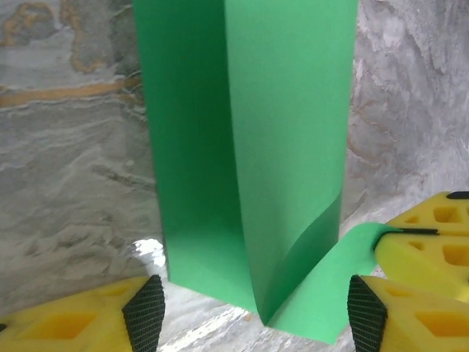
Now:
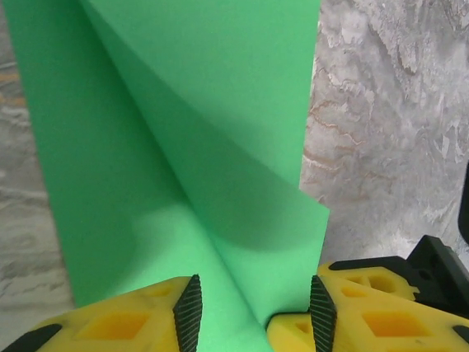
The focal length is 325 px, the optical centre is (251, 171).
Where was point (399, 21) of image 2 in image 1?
[431, 25]
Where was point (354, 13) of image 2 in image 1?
[394, 19]
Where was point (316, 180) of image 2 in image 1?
[360, 175]
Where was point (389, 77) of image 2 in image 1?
[422, 78]
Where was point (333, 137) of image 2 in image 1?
[375, 134]
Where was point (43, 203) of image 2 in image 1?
[157, 188]
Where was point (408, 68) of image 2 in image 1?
[438, 69]
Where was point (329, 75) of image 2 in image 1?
[372, 76]
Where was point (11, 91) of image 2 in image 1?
[141, 92]
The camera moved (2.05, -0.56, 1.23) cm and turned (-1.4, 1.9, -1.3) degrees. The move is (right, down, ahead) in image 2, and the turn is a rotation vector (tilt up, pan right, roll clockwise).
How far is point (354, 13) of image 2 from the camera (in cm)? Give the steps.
Match in image 1: (394, 19)
Lens distortion: small
Corrected for the turn = (394, 19) rotated by (1.4, -1.9, 1.3) degrees = (386, 15)
Disparity in x = 386 - 354 = 32 px
Pixels from centre = 386 - 251 = 135 px
Depth = (focal length * move right - pixels from centre * move ahead) / disparity = (325 * 2.05 - 135 * 1.23) / 32 = (666.25 - 166.05) / 32 = 500.2 / 32 = 15.6 cm
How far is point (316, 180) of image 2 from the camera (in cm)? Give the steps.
Match in image 1: (360, 175)
Lens distortion: small
Corrected for the turn = (360, 175) rotated by (1.4, -1.9, 1.3) degrees = (348, 169)
Disparity in x = 348 - 316 = 32 px
Pixels from centre = 348 - 251 = 97 px
Depth = (focal length * move right - pixels from centre * move ahead) / disparity = (325 * 2.05 - 97 * 1.23) / 32 = (666.25 - 119.31) / 32 = 546.94 / 32 = 17.1 cm
